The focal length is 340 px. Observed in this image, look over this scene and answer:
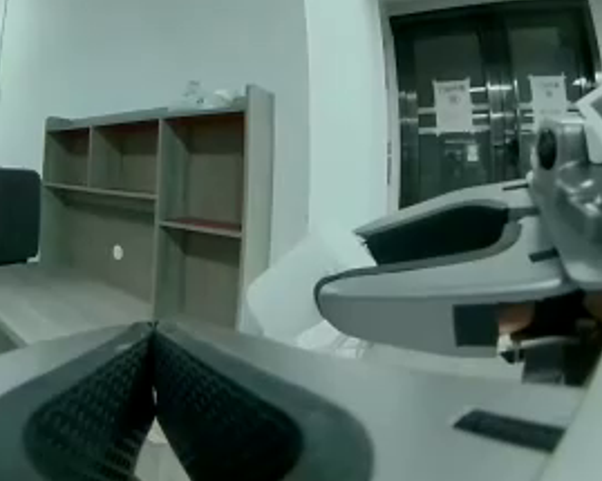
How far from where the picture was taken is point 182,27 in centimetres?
83.6

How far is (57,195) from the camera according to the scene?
1055 mm

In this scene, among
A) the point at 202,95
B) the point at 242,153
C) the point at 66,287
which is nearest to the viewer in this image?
the point at 202,95

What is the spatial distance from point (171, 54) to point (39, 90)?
34.42 inches

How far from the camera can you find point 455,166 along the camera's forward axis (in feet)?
10.485

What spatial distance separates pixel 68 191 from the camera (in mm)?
1091

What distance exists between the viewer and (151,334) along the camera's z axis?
10.2 centimetres

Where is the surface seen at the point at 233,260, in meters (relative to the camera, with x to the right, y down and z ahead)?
(-0.170, 0.055, 0.899)

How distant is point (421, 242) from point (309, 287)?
0.223 feet

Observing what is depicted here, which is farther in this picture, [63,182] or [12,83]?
[12,83]

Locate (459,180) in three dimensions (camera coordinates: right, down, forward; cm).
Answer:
(144.3, -48.0, 320.2)

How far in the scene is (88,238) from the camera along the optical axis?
43.10 inches

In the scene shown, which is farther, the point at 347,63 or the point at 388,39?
the point at 388,39

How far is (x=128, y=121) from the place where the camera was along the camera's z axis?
2.715 ft

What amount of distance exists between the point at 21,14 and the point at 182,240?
1.701 meters

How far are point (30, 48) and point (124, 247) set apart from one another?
1.243m

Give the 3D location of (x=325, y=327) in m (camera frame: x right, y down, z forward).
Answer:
(0.012, 0.041, 0.173)

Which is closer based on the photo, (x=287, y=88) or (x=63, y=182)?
(x=287, y=88)

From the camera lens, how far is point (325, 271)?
171 millimetres

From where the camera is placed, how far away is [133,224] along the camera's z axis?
100.7 centimetres

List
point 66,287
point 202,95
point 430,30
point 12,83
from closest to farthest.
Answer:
point 202,95 < point 66,287 < point 12,83 < point 430,30

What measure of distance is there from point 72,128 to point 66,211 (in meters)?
0.369

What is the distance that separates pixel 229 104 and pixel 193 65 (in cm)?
23.3
